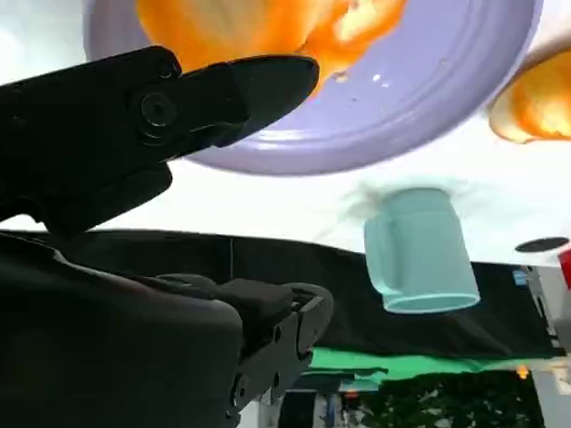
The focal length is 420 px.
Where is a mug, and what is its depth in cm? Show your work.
Position in the image: (417, 257)
Edges: (367, 268), (464, 241)
Span in the image = sqrt((464 - 367)^2 + (268 - 241)^2) = 101 px
Actual span: about 8.6 cm
Depth = focal length * actual span / span in the image = 420 * 8.6 / 101 = 35.8 cm
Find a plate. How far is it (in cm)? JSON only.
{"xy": [458, 45], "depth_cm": 20.6}
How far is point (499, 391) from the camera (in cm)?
385.5
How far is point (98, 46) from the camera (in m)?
0.182
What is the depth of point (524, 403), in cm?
375.5
